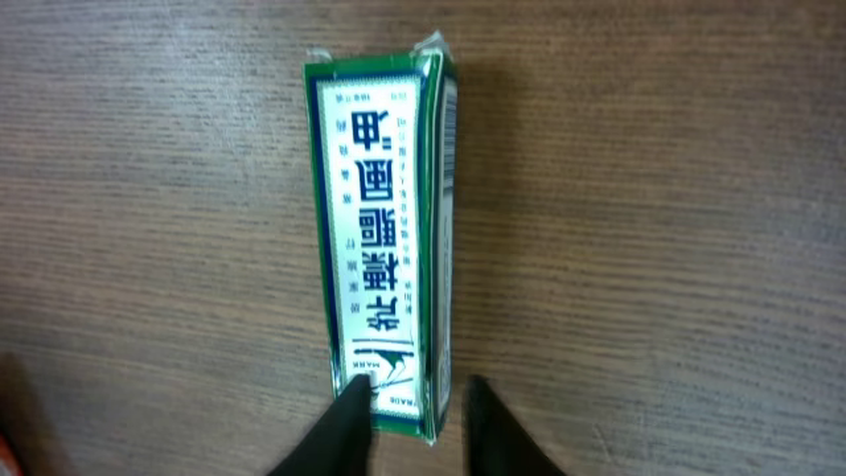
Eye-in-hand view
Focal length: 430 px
how far left-right is the green packet at pixel [380, 98] relative to the hand
Answer: Maybe 0.8 cm left.
How far past the fingertips, in the pointing direction, is the green packet at pixel [380, 98]?
Answer: 2.1 cm.
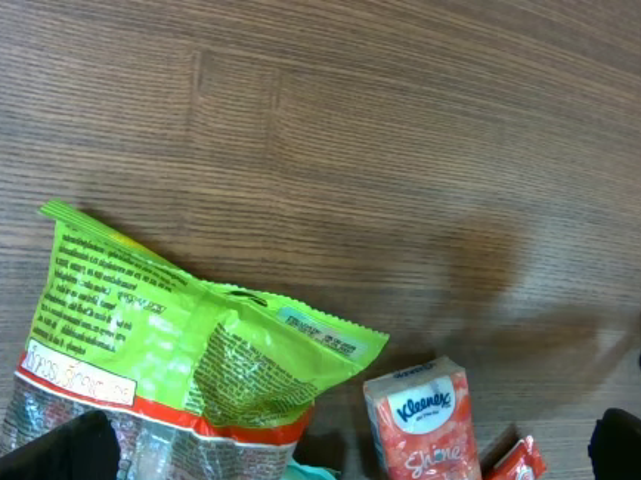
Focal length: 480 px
how far left-right is the green packet at pixel [180, 349] relative to the hand
Answer: Maybe 6.7 cm left.
How far past the fingertips, in the pointing direction, is the green packet at pixel [180, 349]?
Answer: 8.0 cm.
